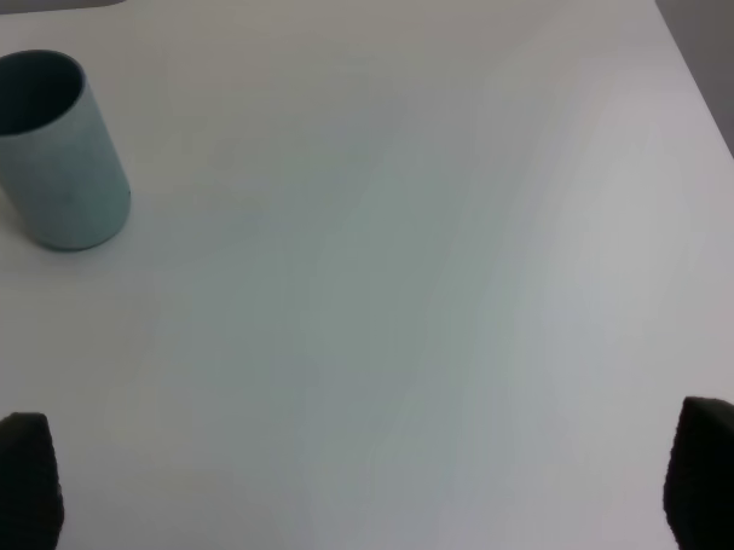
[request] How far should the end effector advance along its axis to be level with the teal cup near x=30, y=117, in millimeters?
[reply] Something like 336 millimeters.
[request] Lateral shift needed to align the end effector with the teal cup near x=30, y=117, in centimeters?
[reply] 18.5 centimeters to the left, roughly.
